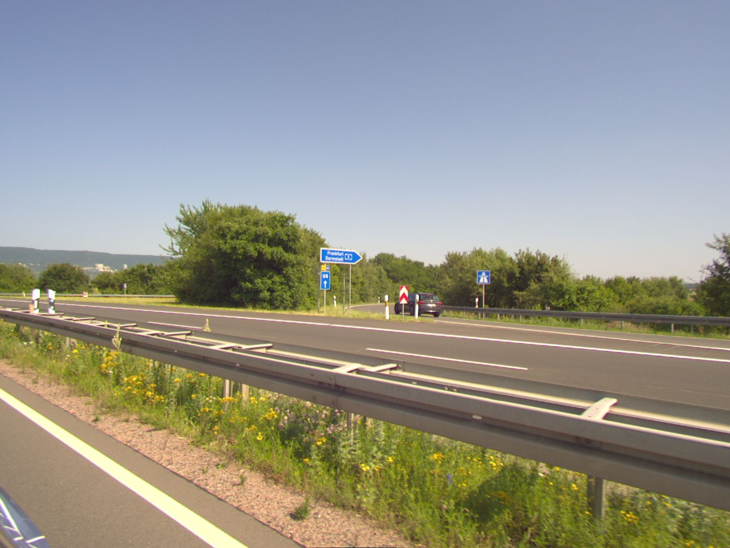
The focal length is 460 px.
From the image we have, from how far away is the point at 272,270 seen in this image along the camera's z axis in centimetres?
3253

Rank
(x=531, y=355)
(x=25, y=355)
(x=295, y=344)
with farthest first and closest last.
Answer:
(x=295, y=344) > (x=531, y=355) > (x=25, y=355)

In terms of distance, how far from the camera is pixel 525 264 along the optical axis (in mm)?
35734

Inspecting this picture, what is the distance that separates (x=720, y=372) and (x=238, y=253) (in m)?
25.3

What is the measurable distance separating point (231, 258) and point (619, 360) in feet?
95.3

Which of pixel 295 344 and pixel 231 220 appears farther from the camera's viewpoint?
pixel 231 220

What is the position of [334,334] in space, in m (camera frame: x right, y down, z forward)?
(-0.98, 1.86, 14.24)

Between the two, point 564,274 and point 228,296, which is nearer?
point 564,274

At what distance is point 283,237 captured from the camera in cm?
2967

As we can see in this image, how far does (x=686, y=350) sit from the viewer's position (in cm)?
1086

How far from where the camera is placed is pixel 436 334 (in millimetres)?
14319

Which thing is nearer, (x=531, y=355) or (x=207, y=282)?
(x=531, y=355)

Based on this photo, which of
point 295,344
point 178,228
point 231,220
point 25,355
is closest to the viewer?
point 25,355

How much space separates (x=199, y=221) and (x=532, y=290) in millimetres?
33711

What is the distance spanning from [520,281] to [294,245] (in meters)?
16.6

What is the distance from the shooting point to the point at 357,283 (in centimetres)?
6853

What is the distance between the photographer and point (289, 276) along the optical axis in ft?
100

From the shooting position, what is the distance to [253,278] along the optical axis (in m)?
29.7

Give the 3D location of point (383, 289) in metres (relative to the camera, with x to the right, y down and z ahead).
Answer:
(3.09, 2.51, 76.58)

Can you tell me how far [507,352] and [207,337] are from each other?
8886mm

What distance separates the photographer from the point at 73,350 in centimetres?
928

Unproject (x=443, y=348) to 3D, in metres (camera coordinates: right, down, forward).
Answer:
(1.96, 1.80, 11.47)

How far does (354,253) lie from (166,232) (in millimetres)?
31076
